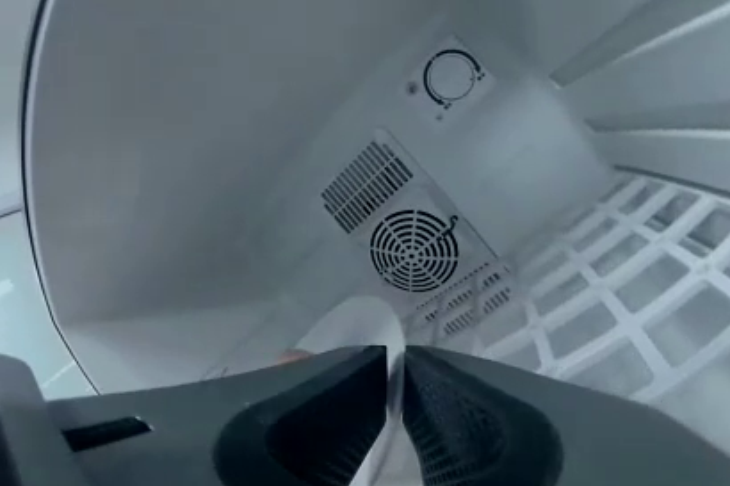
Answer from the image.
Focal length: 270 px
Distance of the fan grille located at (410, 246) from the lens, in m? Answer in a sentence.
The fan grille located at (410, 246) appears at a camera distance of 0.245 m.
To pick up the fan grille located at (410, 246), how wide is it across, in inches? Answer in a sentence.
The fan grille located at (410, 246) measures 3.3 in across.
